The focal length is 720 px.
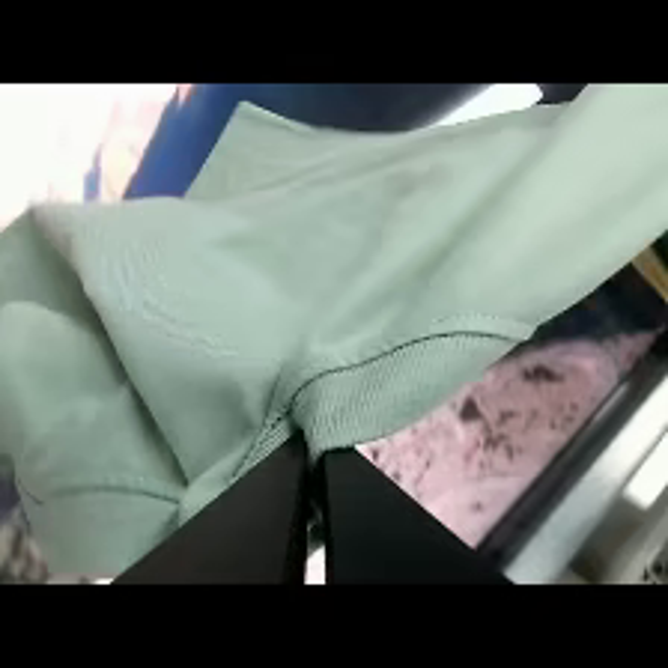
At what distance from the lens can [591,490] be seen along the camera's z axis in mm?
705

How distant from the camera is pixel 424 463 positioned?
2.113ft

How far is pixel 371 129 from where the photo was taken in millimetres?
727

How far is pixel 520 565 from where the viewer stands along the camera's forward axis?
648mm

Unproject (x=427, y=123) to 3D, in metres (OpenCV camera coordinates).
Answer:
(0.124, -0.237, 0.764)

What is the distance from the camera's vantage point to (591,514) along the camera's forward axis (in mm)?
696

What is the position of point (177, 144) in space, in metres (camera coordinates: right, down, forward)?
(-0.116, -0.175, 0.622)

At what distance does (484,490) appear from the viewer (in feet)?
2.19

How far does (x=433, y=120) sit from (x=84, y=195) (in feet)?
1.27

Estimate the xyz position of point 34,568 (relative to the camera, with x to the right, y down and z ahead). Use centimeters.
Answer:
(-18.8, 15.1, 48.5)

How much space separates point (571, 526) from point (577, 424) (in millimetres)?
106

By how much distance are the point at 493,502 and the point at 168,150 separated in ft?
1.42

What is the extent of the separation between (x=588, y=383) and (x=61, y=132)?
0.56 meters

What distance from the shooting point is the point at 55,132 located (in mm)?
579

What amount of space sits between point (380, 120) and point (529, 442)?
0.36m

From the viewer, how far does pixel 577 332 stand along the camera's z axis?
76.6 cm

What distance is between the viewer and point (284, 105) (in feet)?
2.25

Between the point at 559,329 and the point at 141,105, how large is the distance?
0.47m
